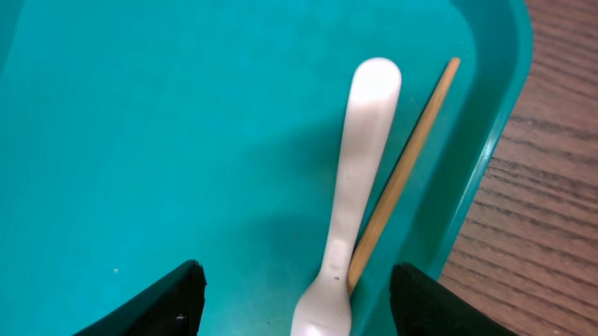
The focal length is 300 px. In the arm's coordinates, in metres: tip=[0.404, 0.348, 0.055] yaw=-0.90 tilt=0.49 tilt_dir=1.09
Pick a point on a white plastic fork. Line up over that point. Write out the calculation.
White plastic fork: pixel (350, 187)
Where the gripper would land: (320, 239)
Gap right in the image ≈ 0.015 m
Gap up in the image ≈ 0.027 m
Image right, in the arm's axes = (cos(yaw), sin(yaw)) = (cos(-0.90), sin(-0.90)) = (0.622, -0.783)
Image up, in the arm's axes = (-sin(yaw), cos(yaw)) = (0.783, 0.622)
Move = gap right × image right + gap up × image up = 0.015 × (0.622, -0.783) + 0.027 × (0.783, 0.622) = (0.030, 0.005) m
Target = tip + move = (0.404, 0.348) + (0.030, 0.005) = (0.434, 0.353) m
Distance to move = √(0.030² + 0.005²) = 0.030 m
Lined up before the move (within 0.02 m)? 0.030 ≥ 0.02, so no
